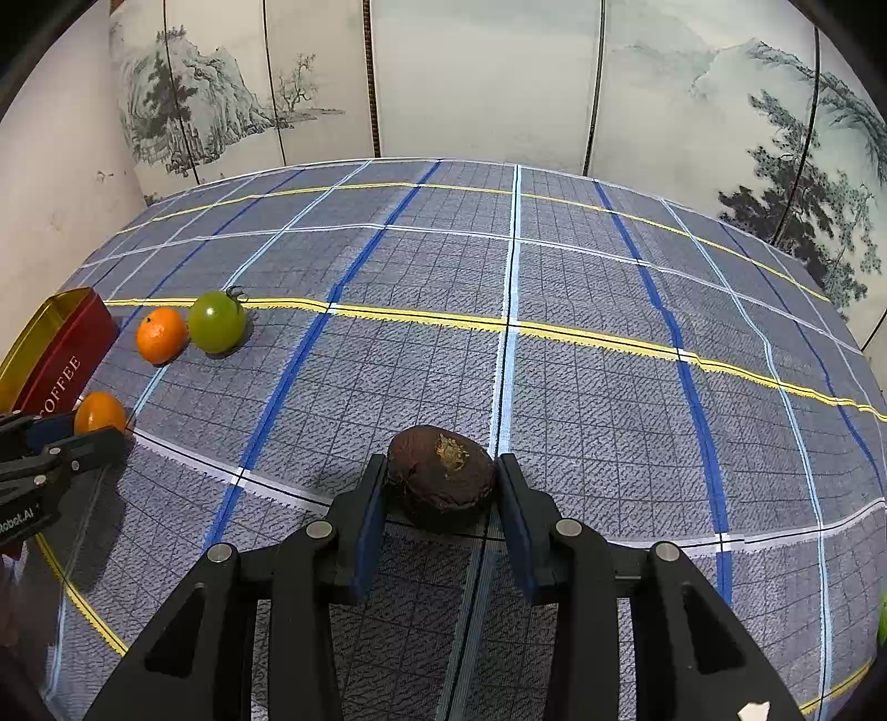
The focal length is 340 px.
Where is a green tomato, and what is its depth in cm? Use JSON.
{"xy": [217, 319], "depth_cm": 15.2}
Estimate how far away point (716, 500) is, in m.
0.11
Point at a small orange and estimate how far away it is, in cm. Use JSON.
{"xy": [161, 334], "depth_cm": 15.5}
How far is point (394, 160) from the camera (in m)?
0.41
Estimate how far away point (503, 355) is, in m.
0.17
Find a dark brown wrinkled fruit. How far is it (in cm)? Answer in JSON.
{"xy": [442, 476], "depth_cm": 10.2}
